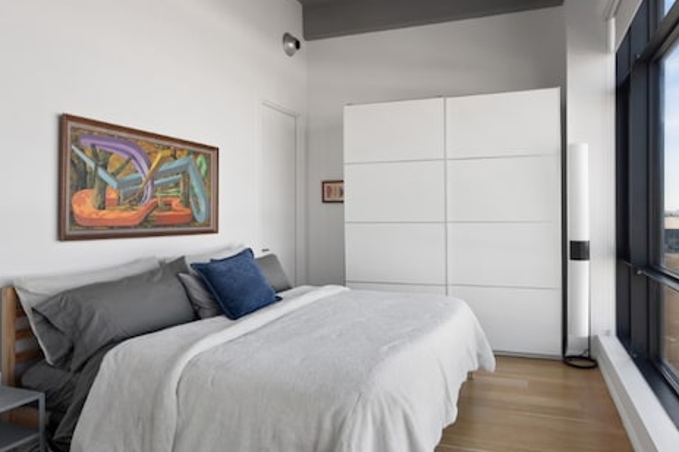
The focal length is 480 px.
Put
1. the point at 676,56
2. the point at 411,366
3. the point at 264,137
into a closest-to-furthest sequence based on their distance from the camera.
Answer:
the point at 411,366 < the point at 676,56 < the point at 264,137

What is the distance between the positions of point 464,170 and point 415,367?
246cm

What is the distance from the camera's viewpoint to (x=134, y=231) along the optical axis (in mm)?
3128

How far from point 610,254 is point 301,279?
293cm

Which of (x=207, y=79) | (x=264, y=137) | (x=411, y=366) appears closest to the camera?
(x=411, y=366)

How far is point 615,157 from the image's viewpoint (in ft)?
11.8

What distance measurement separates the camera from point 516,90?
14.4 feet

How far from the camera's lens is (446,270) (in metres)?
4.05

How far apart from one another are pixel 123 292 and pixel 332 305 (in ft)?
3.62

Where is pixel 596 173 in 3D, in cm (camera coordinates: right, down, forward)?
(203, -41, 364)

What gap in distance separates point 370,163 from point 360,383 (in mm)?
2911

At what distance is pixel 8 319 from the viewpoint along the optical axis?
7.90ft

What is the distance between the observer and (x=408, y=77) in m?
4.80

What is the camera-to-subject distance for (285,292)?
3430 mm

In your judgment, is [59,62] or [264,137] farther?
[264,137]

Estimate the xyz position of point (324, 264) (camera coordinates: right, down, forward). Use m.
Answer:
(-0.14, 0.42, 5.11)

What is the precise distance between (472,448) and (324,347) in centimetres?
97

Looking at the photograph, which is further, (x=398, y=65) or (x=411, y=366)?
(x=398, y=65)

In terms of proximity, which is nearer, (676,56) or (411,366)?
(411,366)

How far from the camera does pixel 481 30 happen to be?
4.50m

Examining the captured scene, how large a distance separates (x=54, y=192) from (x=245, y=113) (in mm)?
1865

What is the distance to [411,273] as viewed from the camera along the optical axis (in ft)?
13.7

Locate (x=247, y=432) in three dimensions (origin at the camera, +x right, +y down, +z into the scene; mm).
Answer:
(-325, 736, 1726)
